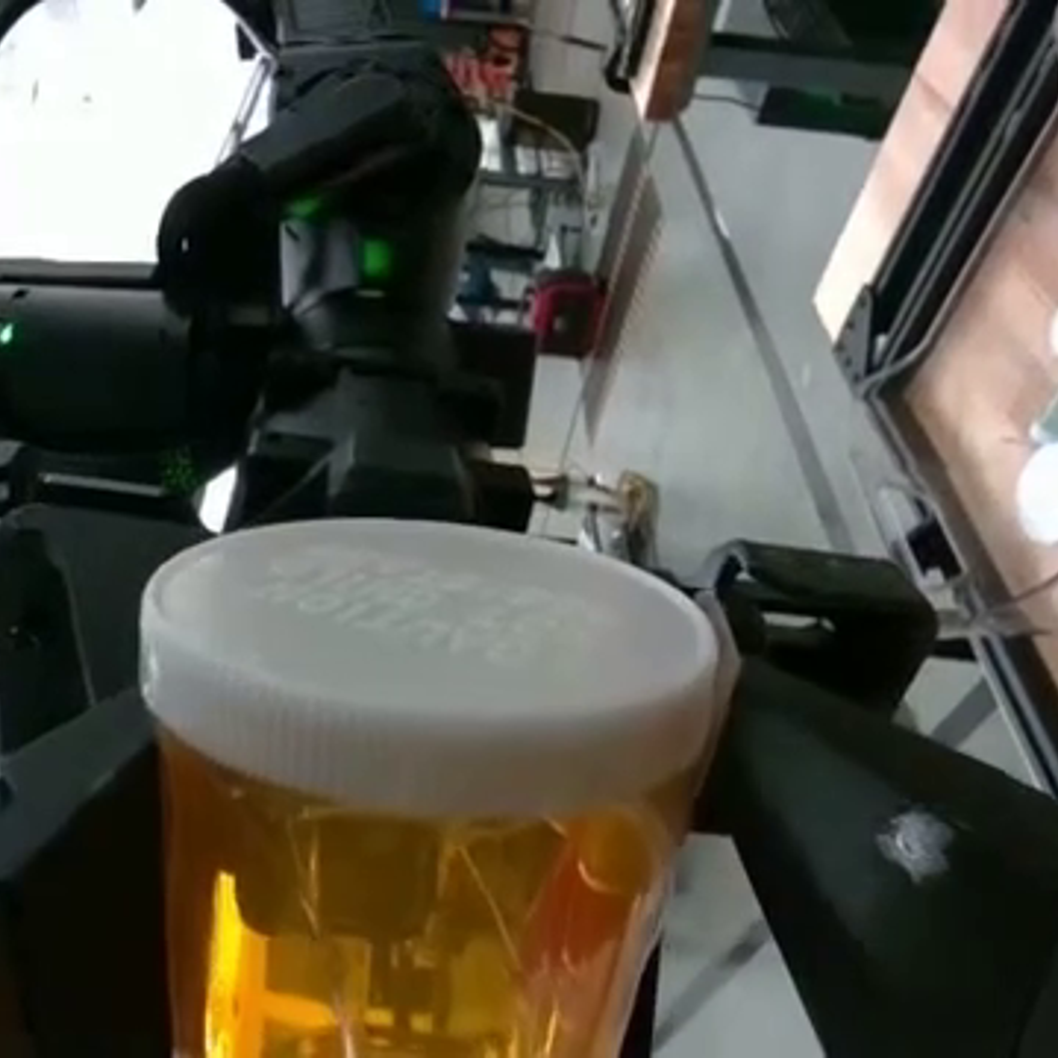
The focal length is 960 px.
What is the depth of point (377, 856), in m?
0.076
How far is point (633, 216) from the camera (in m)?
4.882
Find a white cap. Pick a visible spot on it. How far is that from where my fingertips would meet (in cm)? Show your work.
Where the fingertips would meet: pixel (488, 703), depth ≈ 11.0 cm
White cap: pixel (415, 665), depth ≈ 8.0 cm
Forward = object depth − fingertip depth = 8.0 − 11.0 = -3.0 cm
Right of the fingertips ≈ -0.9 cm
Down from the fingertips ≈ -0.8 cm
Distance = √(forward² + right² + down²) = √((-3.0)² + (-0.9)² + (-0.8)²) = 3.2 cm
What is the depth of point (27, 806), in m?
0.070
